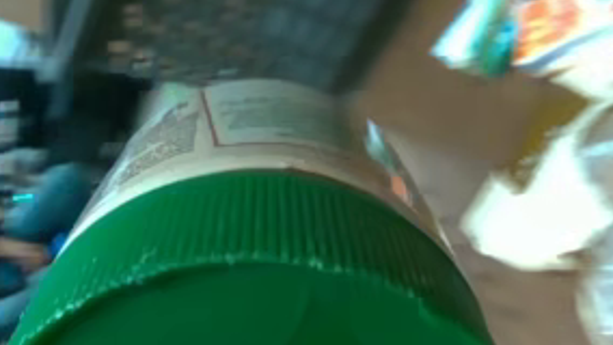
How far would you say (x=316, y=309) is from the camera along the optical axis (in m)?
0.07

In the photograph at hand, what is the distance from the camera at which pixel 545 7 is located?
0.47 m

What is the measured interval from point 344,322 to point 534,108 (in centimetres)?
44.3

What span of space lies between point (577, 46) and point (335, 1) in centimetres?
22.6

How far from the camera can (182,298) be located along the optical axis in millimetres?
73

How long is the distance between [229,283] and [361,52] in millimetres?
601

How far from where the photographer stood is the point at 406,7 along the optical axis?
25.29 inches

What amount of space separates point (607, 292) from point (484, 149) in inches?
6.78

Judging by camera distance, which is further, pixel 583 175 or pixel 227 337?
pixel 583 175

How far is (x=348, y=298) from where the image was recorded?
0.242 ft

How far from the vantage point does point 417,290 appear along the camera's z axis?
0.251ft

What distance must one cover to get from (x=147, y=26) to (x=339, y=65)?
19.1 cm

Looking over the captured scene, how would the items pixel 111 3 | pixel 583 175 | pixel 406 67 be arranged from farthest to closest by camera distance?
pixel 406 67, pixel 111 3, pixel 583 175

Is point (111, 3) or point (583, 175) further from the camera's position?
point (111, 3)

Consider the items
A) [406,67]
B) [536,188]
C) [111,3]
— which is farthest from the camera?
[406,67]

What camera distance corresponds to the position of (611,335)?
1.171 ft

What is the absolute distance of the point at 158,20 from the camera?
548 millimetres

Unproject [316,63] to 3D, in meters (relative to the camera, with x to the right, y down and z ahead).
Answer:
(0.008, -0.100, 0.641)

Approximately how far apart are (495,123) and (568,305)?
5.74 inches

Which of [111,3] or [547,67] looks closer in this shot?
[547,67]

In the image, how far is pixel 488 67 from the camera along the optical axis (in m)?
0.51

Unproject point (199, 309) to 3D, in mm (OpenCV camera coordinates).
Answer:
(-11, 14, 73)

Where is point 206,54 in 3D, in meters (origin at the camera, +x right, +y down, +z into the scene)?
(-0.085, -0.099, 0.587)
